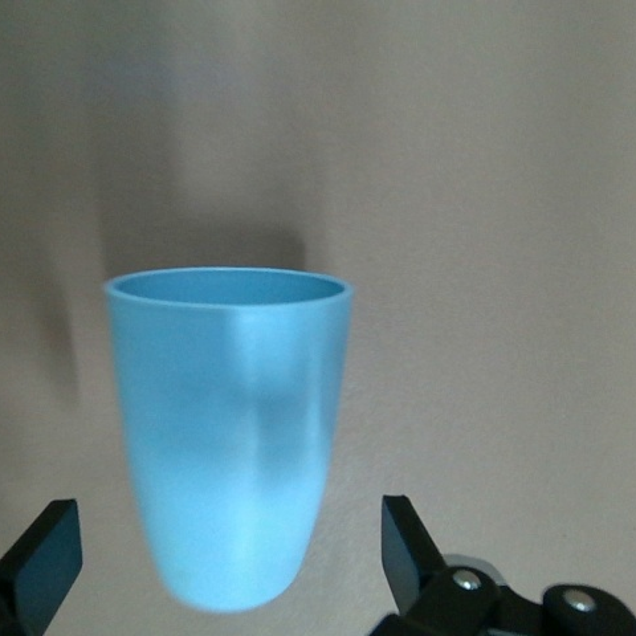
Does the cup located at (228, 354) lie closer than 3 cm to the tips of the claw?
no

